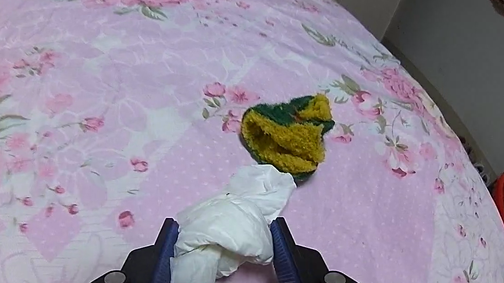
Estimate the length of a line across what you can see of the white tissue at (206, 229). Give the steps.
Physical size ≈ 3.3 cm
Edges: (190, 207), (236, 269)
Size in pixels = sqrt((236 - 190)^2 + (269 - 207)^2) = 77 px
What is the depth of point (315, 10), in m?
0.348
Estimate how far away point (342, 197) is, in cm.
16.0
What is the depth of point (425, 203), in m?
0.165
